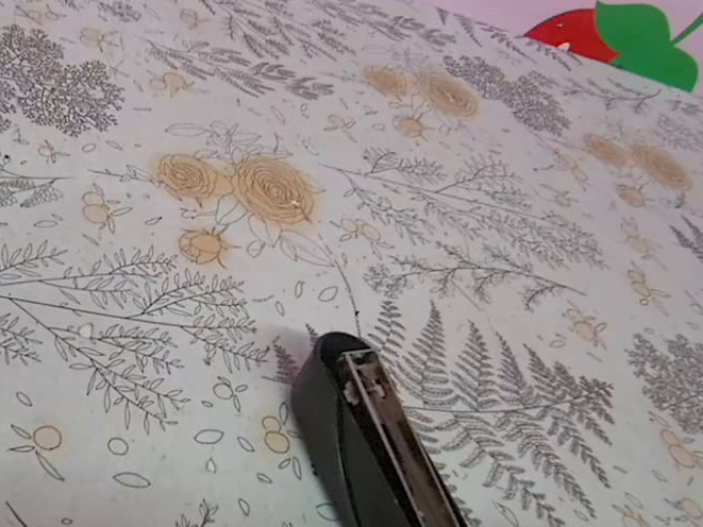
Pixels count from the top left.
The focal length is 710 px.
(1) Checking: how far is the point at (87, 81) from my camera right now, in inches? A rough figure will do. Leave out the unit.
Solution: 13
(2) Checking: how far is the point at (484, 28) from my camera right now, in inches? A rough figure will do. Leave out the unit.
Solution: 22
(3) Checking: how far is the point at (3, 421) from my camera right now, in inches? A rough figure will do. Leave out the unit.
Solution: 8
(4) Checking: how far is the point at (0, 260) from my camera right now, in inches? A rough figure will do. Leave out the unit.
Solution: 9
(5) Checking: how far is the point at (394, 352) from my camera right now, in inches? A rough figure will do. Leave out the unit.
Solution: 12
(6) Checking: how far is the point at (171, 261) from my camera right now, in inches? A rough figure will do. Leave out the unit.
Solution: 11
